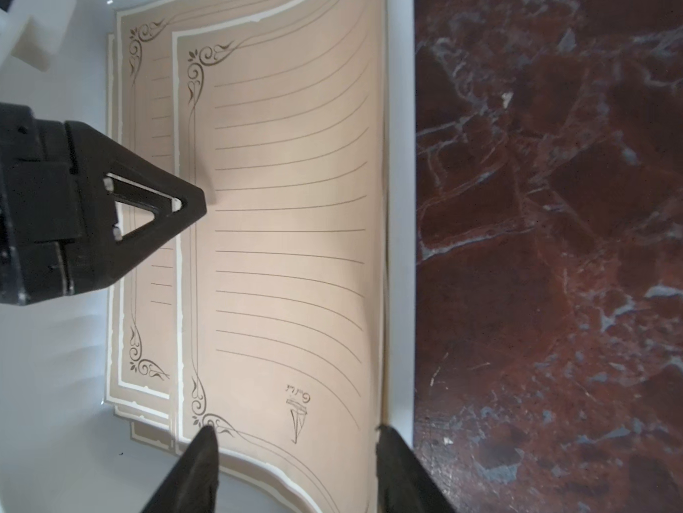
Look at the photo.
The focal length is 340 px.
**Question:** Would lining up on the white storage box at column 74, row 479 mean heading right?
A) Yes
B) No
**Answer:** B

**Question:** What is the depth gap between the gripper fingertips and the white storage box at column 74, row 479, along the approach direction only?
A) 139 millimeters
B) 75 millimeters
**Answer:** B

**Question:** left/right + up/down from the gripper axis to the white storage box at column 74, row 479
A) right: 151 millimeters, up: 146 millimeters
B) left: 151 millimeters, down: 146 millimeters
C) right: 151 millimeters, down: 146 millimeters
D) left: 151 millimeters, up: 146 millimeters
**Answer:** B

